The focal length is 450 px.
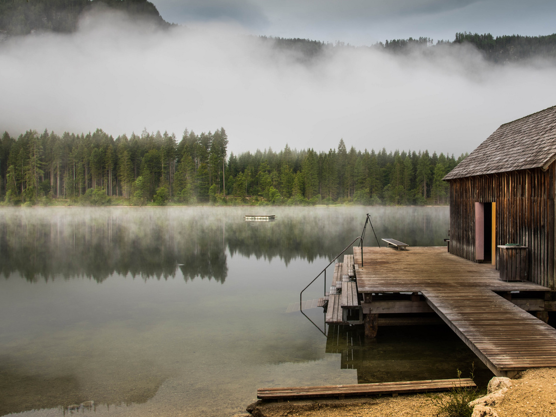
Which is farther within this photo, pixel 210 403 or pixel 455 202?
pixel 455 202

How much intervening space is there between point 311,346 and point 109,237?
3341 cm

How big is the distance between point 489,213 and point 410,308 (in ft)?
26.7

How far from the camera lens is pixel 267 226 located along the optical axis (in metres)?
53.1

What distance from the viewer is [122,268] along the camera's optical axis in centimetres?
2541

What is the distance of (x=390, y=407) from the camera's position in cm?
638

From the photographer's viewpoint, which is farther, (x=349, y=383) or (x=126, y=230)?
(x=126, y=230)

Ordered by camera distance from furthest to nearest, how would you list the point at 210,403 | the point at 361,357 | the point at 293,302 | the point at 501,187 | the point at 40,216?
the point at 40,216 > the point at 293,302 > the point at 501,187 > the point at 361,357 > the point at 210,403

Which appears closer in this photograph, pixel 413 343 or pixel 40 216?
pixel 413 343

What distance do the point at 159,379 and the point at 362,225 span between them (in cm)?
4536

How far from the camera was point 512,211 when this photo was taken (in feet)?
40.4

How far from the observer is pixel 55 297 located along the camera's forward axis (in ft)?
61.6

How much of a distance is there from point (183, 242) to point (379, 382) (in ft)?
100

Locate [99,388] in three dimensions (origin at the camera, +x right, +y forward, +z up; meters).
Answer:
(-3.48, 9.26, -3.56)

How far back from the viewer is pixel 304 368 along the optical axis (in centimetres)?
982

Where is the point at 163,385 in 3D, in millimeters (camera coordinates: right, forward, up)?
(-2248, 9146, -3528)

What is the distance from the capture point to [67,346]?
12348 millimetres

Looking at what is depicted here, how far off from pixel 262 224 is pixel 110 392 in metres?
47.7

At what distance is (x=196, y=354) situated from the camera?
36.5 feet

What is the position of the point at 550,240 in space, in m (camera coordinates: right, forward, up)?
(6.64, 10.20, -0.78)

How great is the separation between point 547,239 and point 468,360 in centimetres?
363

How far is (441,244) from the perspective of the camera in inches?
1253

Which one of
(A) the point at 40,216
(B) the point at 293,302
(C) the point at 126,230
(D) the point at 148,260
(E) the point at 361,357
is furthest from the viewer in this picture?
(A) the point at 40,216
